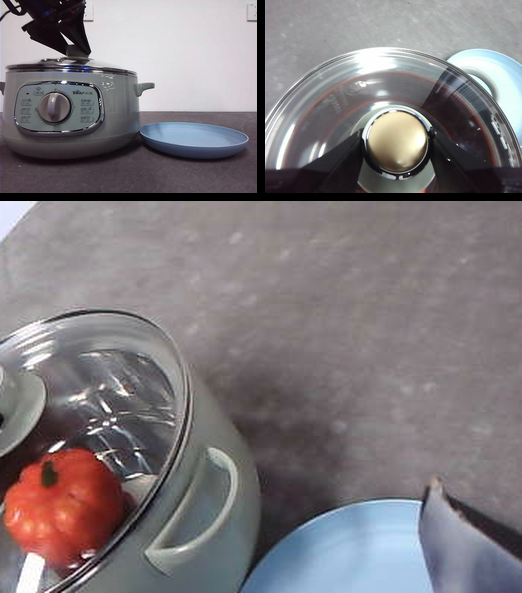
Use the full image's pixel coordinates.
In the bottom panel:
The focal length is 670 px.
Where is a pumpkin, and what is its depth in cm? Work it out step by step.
Pixel: (63, 505)
Edges: (21, 549), (105, 466)
Size in pixels = sqrt((105 - 21)**2 + (549 - 466)**2) = 118 px
Real size ~ 7.5 cm
Distance = focal length * real size / size in pixels = 670 * 7.5 / 118 = 42.6 cm
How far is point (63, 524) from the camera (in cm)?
42.6
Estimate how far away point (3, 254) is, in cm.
94.6
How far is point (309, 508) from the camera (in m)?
0.473
